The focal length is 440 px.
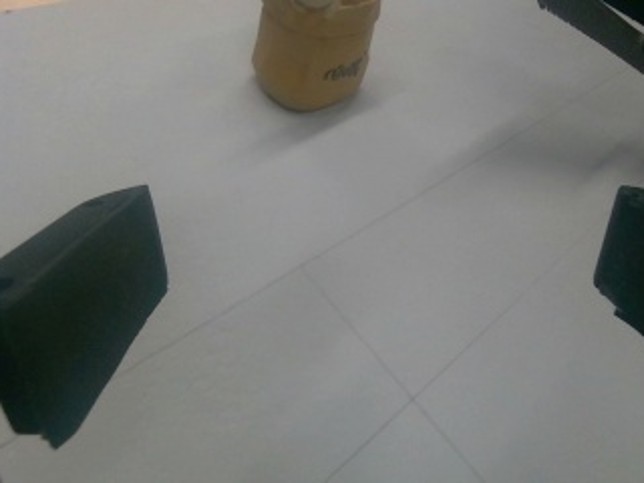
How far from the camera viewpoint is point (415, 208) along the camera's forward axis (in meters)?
0.287

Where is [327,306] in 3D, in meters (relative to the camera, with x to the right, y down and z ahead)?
(0.003, 0.036, 0.238)

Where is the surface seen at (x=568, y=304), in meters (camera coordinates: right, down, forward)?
(0.153, 0.039, 0.259)

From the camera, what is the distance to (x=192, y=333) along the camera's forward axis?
0.723ft

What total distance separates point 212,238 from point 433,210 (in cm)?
14.2

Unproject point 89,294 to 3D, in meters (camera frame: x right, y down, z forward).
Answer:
(-0.035, 0.008, 0.068)

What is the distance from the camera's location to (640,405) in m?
0.229

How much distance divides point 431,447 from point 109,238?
0.606 ft

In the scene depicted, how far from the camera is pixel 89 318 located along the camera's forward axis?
0.069m

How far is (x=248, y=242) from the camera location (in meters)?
0.255

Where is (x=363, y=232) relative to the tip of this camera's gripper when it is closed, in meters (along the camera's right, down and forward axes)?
(0.014, -0.001, 0.163)

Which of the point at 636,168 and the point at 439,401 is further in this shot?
the point at 636,168

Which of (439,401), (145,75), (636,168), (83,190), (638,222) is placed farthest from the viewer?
(636,168)

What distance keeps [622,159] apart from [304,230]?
0.284 metres

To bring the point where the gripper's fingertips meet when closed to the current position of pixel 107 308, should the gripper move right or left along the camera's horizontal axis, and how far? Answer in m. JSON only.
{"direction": "left", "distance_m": 0.047}

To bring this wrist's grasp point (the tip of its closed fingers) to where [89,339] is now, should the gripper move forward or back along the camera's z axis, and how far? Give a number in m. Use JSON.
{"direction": "back", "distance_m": 0.038}

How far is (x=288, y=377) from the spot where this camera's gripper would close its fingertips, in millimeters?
131

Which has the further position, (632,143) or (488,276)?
(632,143)

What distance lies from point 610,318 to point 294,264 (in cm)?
19.8

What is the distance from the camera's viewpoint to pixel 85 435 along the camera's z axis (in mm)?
189

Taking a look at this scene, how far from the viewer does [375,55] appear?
1.249ft

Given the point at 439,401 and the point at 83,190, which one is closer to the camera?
the point at 439,401

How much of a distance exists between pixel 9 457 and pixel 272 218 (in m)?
0.162

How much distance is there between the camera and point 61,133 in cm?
28.1

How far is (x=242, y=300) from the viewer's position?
0.234 metres

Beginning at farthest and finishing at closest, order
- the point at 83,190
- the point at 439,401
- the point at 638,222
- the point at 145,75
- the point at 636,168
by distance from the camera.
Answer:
the point at 636,168 > the point at 145,75 > the point at 83,190 > the point at 439,401 > the point at 638,222

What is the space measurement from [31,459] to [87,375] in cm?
15.5
